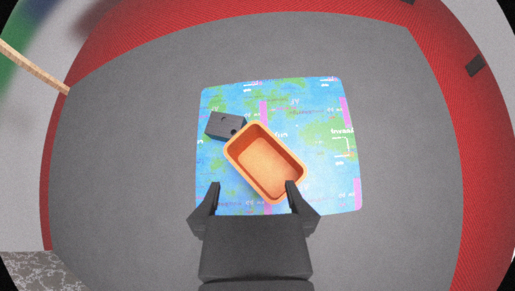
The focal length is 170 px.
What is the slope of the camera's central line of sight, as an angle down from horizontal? 74 degrees
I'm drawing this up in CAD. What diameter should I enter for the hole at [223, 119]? 0.011m
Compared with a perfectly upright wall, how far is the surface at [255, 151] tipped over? 90 degrees
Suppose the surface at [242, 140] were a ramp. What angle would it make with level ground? 90 degrees
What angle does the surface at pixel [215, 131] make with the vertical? 89 degrees
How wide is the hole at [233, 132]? 0.012m
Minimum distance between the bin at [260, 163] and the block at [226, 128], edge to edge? 0.005m
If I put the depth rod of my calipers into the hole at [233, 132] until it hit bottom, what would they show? 0.019m
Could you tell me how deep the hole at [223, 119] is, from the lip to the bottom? 0.005m
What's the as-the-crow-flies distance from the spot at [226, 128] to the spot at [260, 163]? 0.096m
